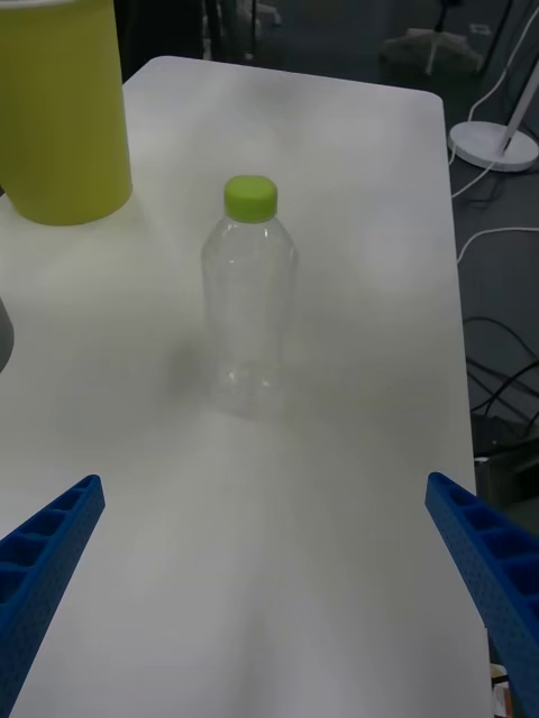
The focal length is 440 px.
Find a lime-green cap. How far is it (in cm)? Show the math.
Pixel: (241, 198)
Edges: (225, 199), (276, 199)
Span in pixels = 276 − 225 = 51 px
Physical span ≈ 3.0 cm
Distance = focal length × physical span ÷ span in pixels = 440 × 3.0 ÷ 51 = 25.9 cm
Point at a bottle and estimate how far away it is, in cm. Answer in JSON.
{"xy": [249, 267], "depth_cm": 27.1}
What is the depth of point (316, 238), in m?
0.562
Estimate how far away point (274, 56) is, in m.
3.112
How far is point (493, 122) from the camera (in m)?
2.387
